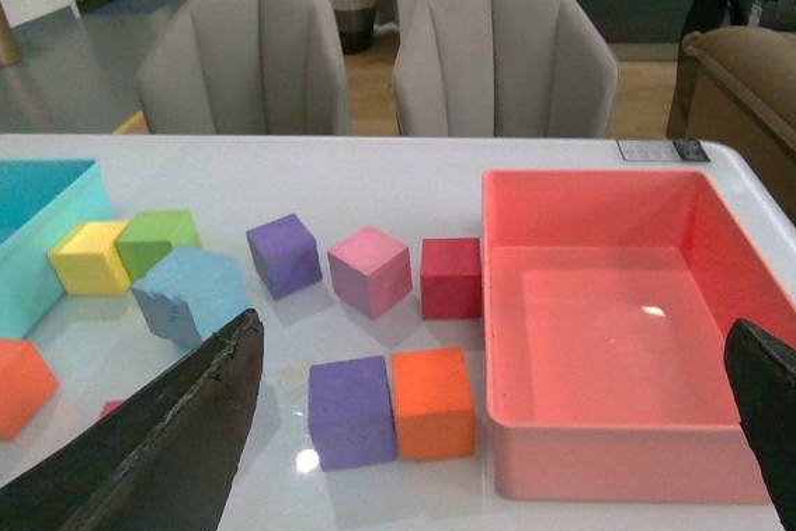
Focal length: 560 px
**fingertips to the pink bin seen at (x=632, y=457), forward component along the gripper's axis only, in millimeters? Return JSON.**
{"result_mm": 162}

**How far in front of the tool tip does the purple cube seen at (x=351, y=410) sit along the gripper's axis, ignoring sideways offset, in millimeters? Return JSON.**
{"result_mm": 207}

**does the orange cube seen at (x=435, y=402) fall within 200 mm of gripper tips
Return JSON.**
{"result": false}

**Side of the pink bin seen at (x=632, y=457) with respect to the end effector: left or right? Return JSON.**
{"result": "right"}

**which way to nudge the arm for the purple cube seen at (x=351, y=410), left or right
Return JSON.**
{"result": "left"}

